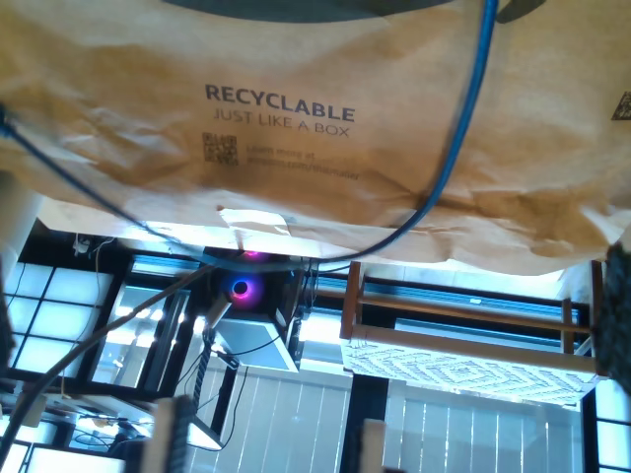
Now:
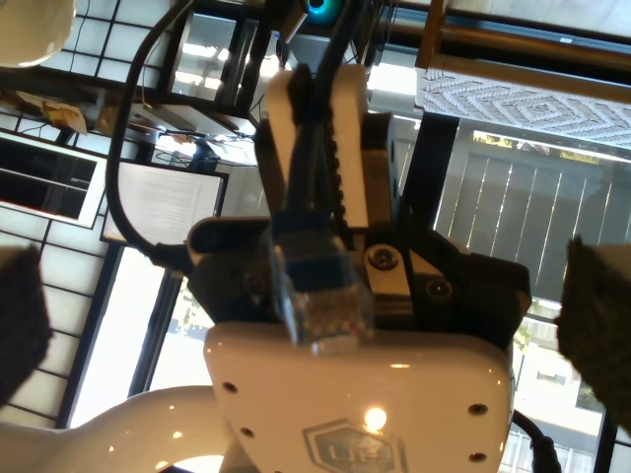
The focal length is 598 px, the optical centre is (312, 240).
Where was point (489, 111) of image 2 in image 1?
[415, 373]
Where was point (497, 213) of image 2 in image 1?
[441, 468]
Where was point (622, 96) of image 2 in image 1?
[535, 358]
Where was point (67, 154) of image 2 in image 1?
out of view
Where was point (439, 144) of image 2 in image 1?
[372, 402]
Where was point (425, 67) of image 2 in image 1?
[348, 338]
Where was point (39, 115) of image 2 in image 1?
out of view
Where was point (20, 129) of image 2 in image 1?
out of view
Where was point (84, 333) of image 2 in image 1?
out of view
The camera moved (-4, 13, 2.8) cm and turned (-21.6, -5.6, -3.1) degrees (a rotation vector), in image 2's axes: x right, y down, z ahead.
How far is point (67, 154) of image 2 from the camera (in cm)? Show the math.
In image 1: out of view, so can't triangulate
Depth ~ 222.9 cm
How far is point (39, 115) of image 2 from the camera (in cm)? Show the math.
In image 1: out of view, so can't triangulate
Depth ~ 218.9 cm
